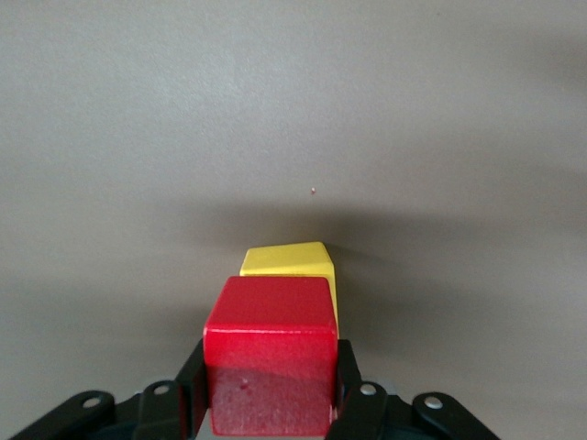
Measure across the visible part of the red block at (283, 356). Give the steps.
True size ≈ 5.1 cm
Edges: (204, 356), (337, 356)
Size in the image = 337 - 204 = 133 px
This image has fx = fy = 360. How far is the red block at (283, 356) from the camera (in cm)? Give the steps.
Depth = focal length * true size / size in the image = 360 * 5.1 / 133 = 13.8 cm
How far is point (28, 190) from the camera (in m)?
0.217
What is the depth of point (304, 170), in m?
0.224
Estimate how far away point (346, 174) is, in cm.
22.6
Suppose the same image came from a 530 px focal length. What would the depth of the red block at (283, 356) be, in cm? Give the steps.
Depth = focal length * true size / size in the image = 530 * 5.1 / 133 = 20.3 cm
